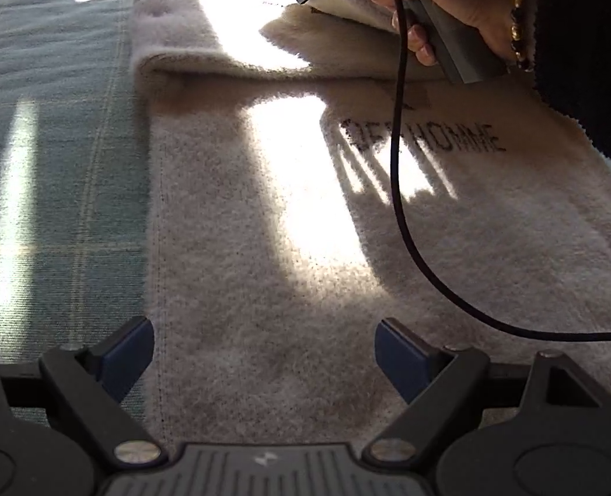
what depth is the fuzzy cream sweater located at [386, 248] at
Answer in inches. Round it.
10 in.
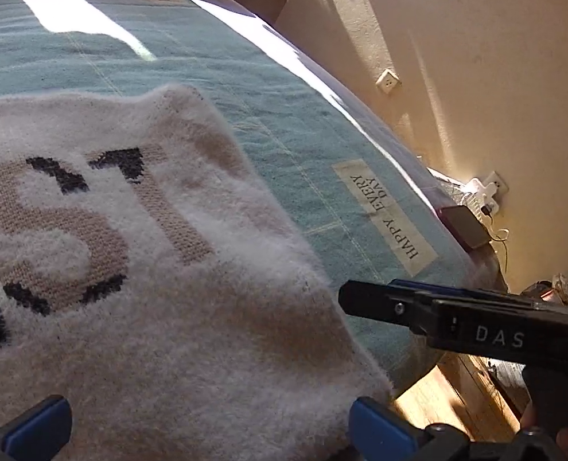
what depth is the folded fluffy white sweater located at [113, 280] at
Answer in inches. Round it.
7 in.
